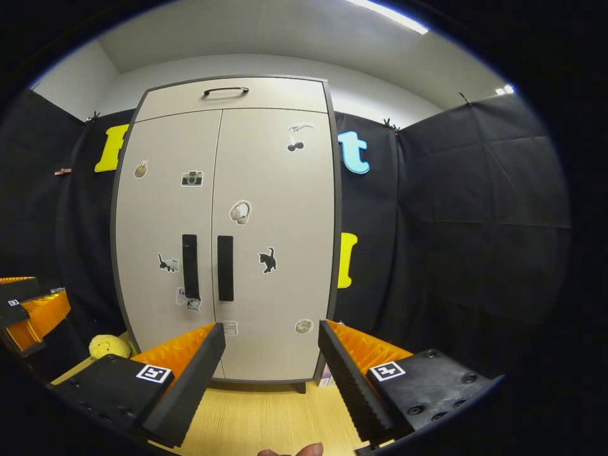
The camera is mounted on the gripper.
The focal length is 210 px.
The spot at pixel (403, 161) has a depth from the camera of 107.8cm.
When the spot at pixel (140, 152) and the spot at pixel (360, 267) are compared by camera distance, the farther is the spot at pixel (360, 267).
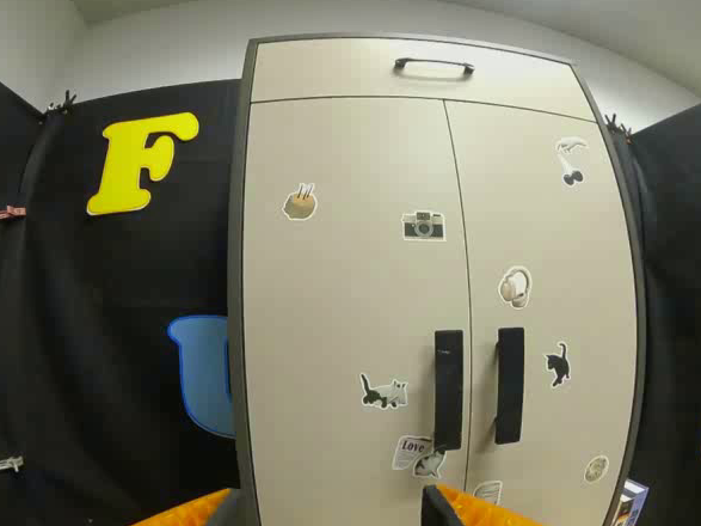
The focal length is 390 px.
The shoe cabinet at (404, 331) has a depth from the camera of 41.0cm.
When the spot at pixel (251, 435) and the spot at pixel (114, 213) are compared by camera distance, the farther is the spot at pixel (114, 213).
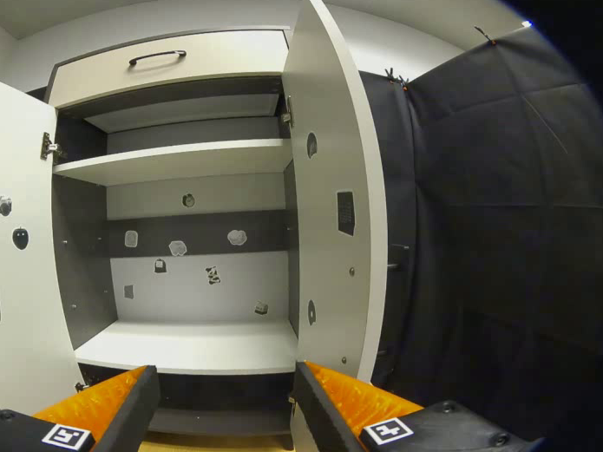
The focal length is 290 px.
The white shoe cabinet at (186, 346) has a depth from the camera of 52.9cm.
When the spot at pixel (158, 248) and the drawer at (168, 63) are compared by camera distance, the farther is the spot at pixel (158, 248).
